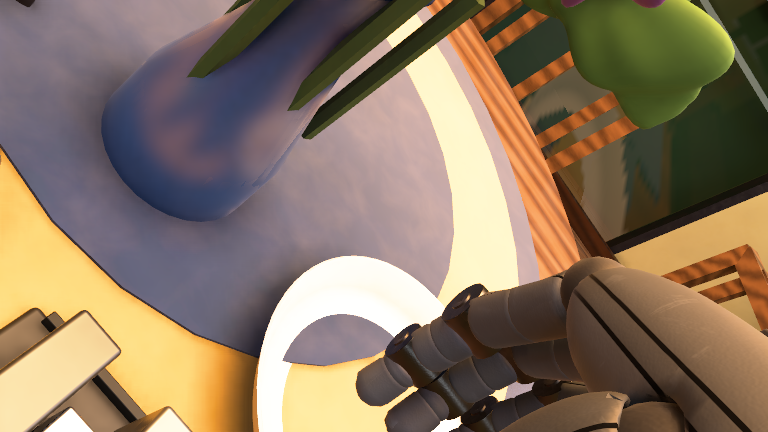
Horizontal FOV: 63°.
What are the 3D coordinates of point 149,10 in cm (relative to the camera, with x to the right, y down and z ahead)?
(-21.1, -18.5, 56.0)

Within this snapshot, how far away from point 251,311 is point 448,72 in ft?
1.951

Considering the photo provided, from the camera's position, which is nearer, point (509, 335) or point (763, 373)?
point (763, 373)

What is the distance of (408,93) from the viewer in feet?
2.762

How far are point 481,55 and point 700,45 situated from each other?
0.794 m

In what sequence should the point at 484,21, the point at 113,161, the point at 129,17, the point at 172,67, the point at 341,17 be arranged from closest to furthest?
1. the point at 341,17
2. the point at 172,67
3. the point at 113,161
4. the point at 129,17
5. the point at 484,21

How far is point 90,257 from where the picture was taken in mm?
424

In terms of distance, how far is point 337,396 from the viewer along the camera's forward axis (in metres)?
0.532

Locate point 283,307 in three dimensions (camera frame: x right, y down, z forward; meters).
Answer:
(-0.078, 0.071, 0.484)

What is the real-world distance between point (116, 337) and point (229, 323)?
8.8 centimetres

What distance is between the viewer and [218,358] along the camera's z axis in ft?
1.523

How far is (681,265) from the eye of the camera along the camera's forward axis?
2983 mm

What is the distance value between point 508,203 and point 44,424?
711 mm

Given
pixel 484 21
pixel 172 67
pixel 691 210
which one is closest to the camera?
pixel 172 67

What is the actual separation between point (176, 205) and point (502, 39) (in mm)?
1316

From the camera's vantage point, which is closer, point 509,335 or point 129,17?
point 509,335

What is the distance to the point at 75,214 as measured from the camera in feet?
1.404

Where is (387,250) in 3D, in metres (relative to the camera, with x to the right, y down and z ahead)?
(0.004, 0.037, 0.662)

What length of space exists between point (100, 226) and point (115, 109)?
0.090 meters

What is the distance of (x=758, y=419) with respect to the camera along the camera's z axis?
66 millimetres

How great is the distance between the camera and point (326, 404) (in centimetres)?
51.9

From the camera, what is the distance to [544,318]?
12.5 centimetres
